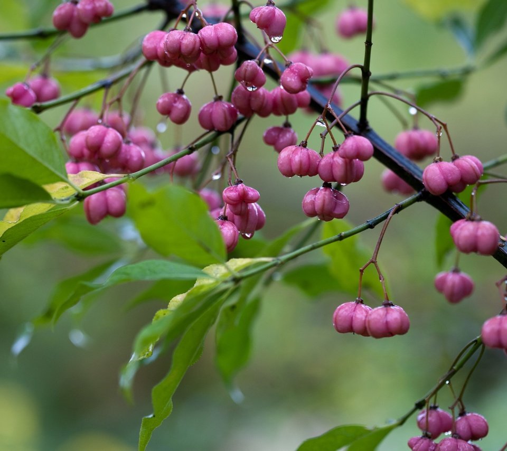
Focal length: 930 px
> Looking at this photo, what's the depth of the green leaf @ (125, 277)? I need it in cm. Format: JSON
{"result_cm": 25.9}
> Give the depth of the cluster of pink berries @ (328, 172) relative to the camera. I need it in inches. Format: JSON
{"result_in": 10.9}
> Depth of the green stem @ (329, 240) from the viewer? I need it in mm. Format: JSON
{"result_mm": 273}
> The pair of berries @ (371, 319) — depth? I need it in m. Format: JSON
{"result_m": 0.279}
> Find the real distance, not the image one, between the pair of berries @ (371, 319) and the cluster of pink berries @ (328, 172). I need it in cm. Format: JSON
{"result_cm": 4.6}
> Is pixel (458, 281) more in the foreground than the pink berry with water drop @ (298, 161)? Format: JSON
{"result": false}
